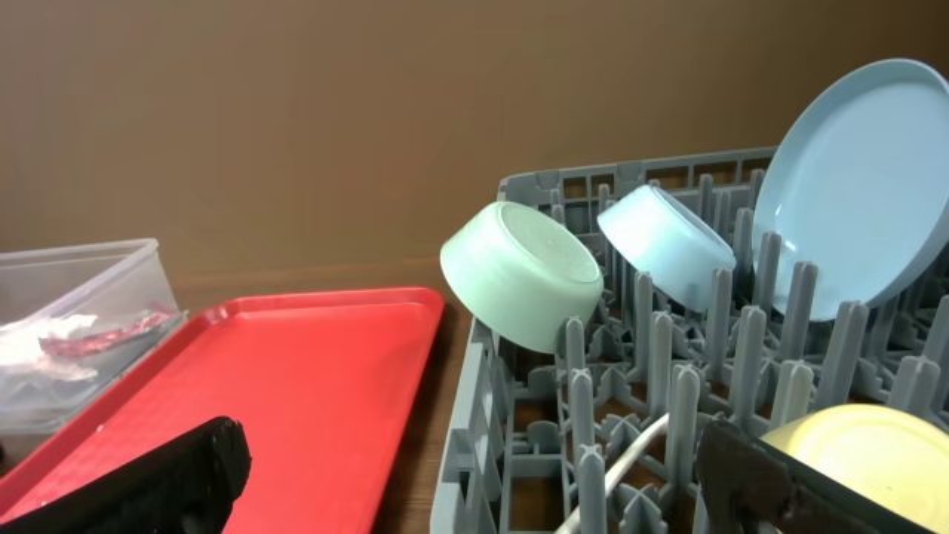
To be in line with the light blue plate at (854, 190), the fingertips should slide 289 millimeters right.
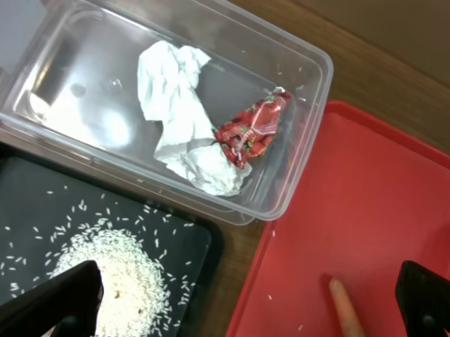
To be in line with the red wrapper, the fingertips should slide 7 millimeters left.
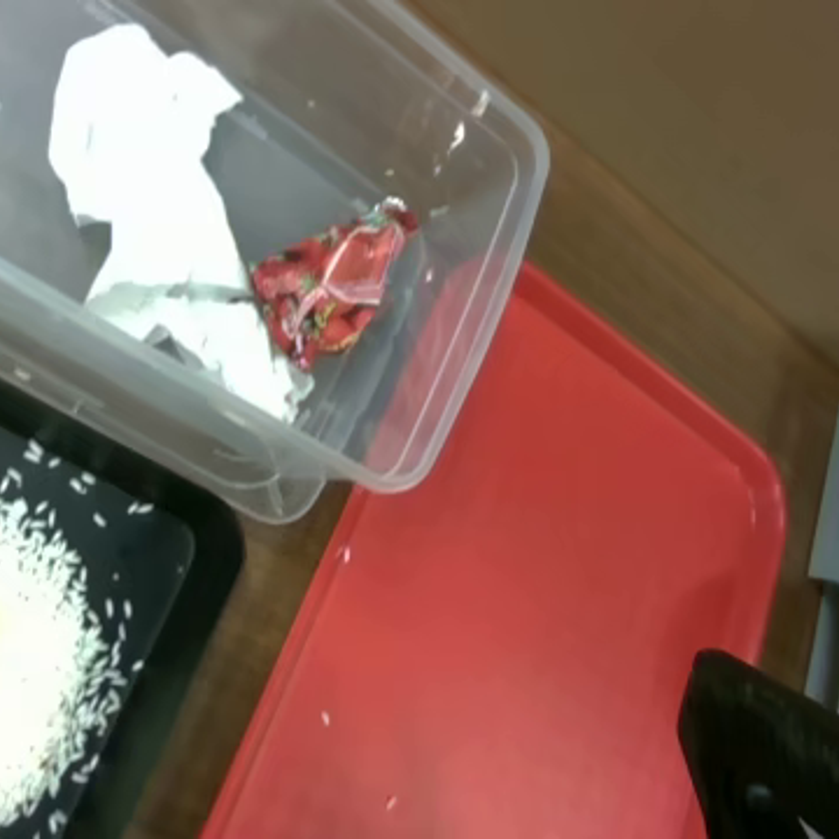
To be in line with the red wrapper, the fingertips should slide 1 millimeter right.
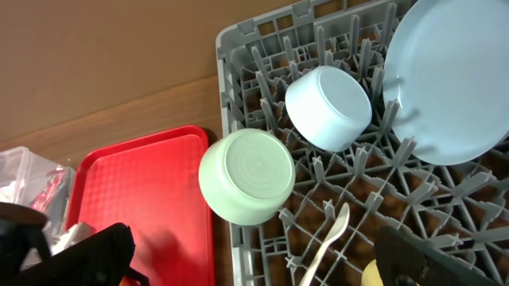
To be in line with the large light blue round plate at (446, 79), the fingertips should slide 221 millimeters right.
